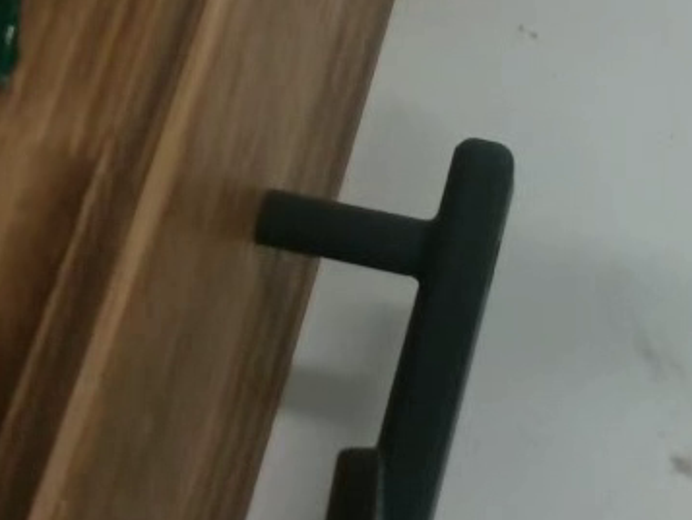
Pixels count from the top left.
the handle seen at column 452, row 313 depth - 0.260 m
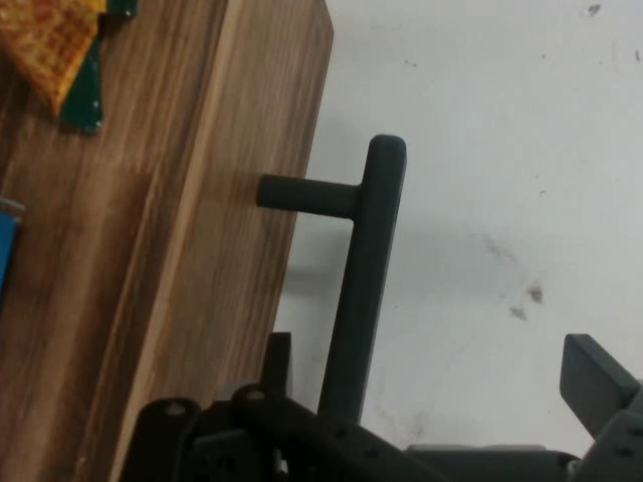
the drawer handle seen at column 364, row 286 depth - 0.225 m
